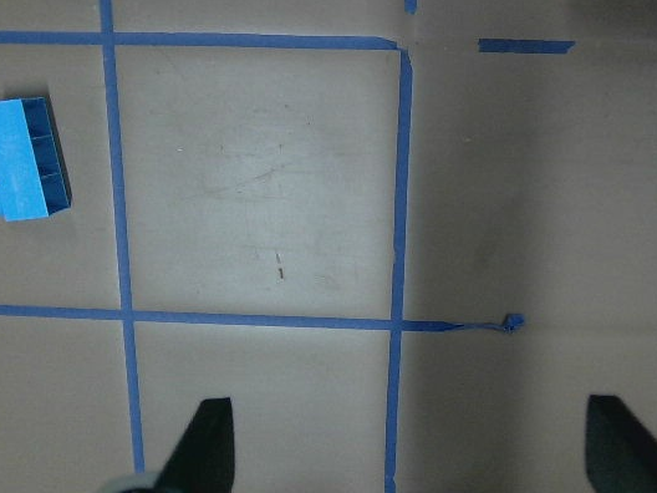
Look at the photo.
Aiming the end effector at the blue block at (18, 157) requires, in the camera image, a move up.
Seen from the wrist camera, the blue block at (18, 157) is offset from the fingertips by 0.295 m to the left.
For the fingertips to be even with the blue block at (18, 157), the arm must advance 0.308 m.
